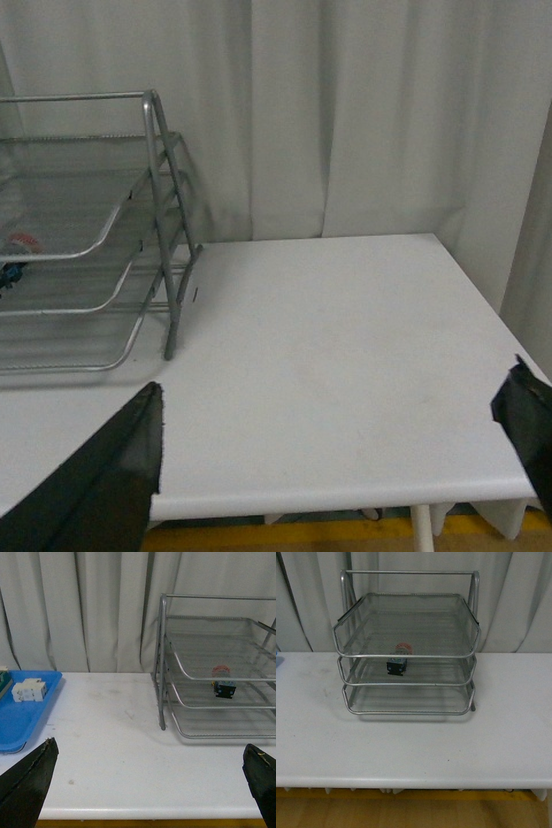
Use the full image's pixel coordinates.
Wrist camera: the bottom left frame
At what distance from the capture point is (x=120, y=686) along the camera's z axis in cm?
68.1

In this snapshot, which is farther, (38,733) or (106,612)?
(106,612)

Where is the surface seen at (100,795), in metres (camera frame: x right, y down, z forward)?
(-0.060, 0.167, 0.358)

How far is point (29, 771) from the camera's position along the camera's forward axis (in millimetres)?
75

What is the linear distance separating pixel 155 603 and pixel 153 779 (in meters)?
0.45

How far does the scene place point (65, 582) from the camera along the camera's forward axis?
0.58 metres

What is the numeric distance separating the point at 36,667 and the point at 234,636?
608 millimetres

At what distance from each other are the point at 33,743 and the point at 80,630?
1.151 feet

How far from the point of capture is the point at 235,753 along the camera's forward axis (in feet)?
1.51

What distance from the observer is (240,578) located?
0.60 m

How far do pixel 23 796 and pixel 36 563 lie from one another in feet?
2.09

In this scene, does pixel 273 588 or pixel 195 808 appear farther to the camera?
pixel 273 588

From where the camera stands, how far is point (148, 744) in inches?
18.37

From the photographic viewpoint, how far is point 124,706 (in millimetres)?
586

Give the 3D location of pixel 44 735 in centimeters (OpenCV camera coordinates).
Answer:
(-19.9, 9.7, 47.3)

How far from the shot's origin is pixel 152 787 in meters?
0.38

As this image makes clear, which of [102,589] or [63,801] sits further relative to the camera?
[102,589]

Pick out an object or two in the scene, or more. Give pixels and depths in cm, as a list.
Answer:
- white block (28, 690): 57.1 cm
